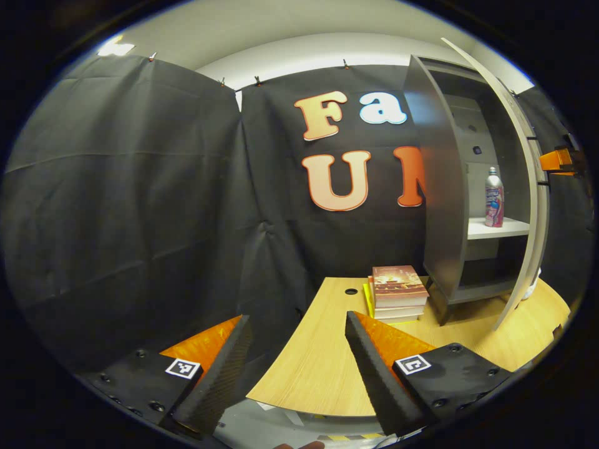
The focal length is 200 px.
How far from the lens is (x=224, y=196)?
2.762 ft

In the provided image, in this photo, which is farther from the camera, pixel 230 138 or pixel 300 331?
pixel 230 138

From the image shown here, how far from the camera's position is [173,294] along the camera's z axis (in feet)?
1.88

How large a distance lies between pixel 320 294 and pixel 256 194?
634 mm

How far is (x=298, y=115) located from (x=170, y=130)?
648 millimetres

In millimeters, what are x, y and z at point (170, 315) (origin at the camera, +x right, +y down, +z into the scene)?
(-468, 375, 539)

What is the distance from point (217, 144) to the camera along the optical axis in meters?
0.79

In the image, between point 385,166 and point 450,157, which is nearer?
point 450,157

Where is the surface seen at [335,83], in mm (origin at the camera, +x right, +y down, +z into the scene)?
(204, -884, 830)

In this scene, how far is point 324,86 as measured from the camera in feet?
2.79

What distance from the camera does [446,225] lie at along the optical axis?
0.47 m

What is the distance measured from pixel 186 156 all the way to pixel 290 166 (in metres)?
0.52

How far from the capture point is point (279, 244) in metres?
1.05

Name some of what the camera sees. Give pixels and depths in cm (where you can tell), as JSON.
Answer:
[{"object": "grey cabinet", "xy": [438, 206], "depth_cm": 52.4}, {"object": "silver bottle", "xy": [493, 196]}, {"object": "table", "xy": [320, 368], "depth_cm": 38.2}]

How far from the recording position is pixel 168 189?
579 mm

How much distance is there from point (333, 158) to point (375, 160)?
0.670ft

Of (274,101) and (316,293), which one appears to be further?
(316,293)

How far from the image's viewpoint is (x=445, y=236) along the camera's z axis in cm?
47.4
